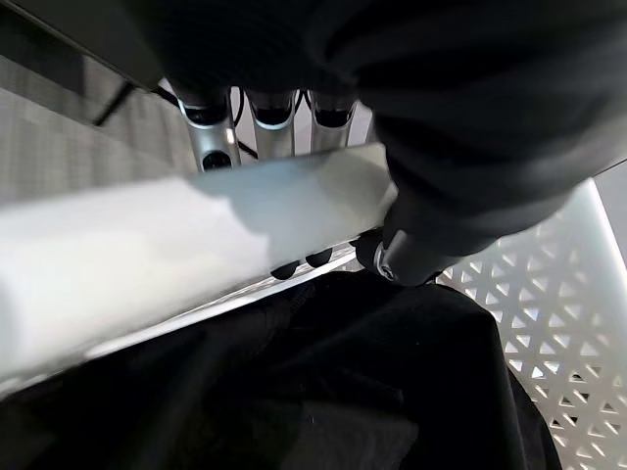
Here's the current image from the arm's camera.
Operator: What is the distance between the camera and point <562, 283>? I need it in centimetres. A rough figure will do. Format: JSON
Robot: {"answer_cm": 15}
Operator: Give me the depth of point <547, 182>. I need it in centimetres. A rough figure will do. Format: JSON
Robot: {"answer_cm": 5}
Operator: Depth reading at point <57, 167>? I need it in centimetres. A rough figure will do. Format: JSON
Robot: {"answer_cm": 87}
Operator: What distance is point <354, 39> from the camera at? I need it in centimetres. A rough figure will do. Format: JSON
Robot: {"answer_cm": 5}
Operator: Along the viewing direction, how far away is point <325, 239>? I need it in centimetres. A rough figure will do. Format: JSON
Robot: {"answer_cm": 10}
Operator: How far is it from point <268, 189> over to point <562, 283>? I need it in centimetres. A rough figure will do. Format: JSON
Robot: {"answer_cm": 15}
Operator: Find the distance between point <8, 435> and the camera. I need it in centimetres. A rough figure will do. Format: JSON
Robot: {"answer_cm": 9}
